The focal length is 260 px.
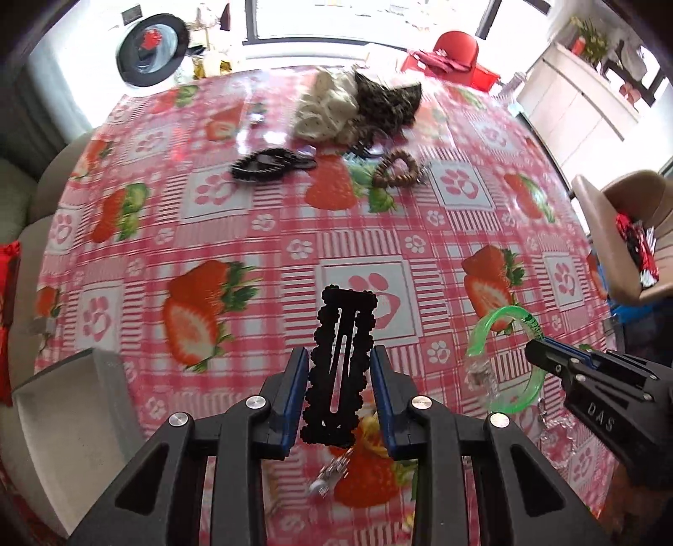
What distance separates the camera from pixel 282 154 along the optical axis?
238 millimetres

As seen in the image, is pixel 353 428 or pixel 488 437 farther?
pixel 353 428

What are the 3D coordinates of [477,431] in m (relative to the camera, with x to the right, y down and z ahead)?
(0.045, 0.047, 0.066)

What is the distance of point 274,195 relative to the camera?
22.9 cm

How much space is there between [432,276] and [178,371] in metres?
0.226

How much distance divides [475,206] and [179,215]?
31.0cm

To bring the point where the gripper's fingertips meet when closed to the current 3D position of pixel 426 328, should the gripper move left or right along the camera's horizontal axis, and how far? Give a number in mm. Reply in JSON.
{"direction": "right", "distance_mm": 71}

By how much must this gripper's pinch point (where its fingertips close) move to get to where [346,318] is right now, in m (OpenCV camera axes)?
(0.004, -0.019, 0.000)

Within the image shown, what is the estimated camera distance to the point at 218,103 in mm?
282

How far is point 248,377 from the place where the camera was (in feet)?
0.573

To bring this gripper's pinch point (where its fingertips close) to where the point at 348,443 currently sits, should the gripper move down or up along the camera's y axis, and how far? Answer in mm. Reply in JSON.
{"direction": "down", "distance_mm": 43}

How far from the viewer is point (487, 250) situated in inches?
9.11

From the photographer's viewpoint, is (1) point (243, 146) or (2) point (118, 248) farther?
(1) point (243, 146)

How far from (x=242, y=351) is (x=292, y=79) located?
0.403 meters

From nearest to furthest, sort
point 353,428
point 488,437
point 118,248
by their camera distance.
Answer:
point 488,437, point 353,428, point 118,248

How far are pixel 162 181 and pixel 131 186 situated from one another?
54mm

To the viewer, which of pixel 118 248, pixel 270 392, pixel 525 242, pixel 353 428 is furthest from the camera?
pixel 525 242

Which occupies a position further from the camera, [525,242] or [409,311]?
[525,242]

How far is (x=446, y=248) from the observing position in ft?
0.743

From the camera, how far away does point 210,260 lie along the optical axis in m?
0.202

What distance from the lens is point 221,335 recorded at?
0.599 ft

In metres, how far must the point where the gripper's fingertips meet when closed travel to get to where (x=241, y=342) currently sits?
0.091

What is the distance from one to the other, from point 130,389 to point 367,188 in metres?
0.290

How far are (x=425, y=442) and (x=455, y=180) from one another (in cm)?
28.0

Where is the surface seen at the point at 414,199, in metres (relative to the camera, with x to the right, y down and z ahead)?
(0.075, -0.088, 0.243)

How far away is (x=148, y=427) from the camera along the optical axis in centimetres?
14.9

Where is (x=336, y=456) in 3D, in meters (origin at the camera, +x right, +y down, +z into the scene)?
(-0.002, 0.124, 0.161)
